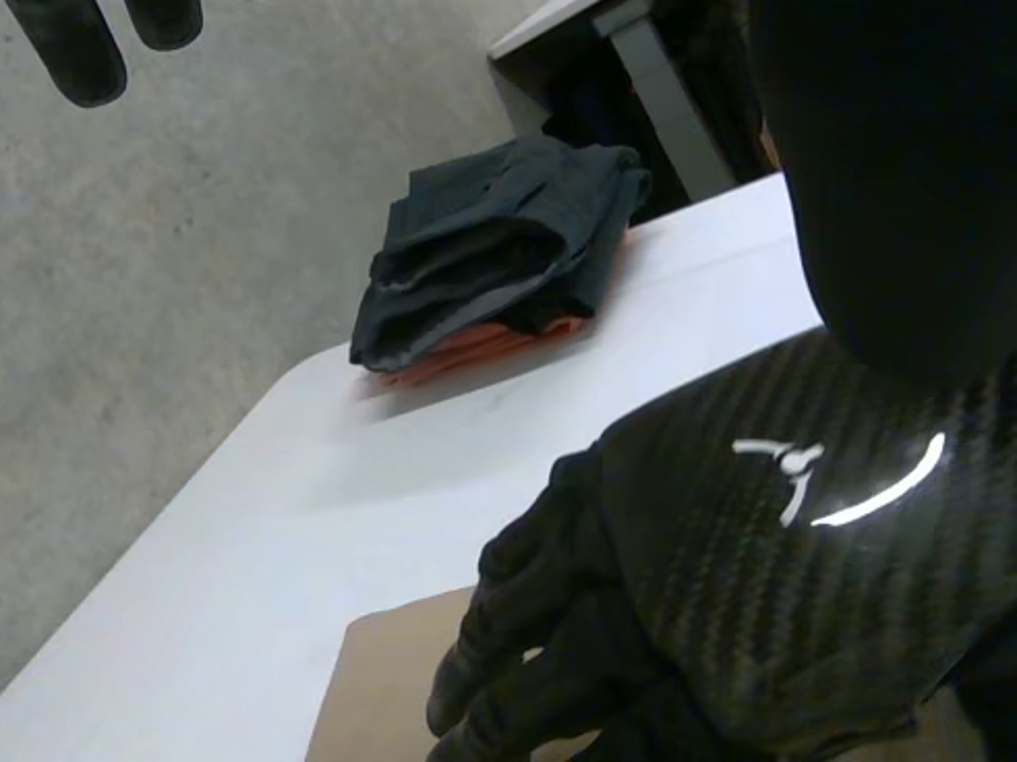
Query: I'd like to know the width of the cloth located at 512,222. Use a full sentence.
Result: The true width of the cloth located at 512,222 is 20.6 centimetres.
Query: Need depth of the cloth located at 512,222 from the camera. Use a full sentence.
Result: From the lens, the cloth located at 512,222 is about 57.0 centimetres away.
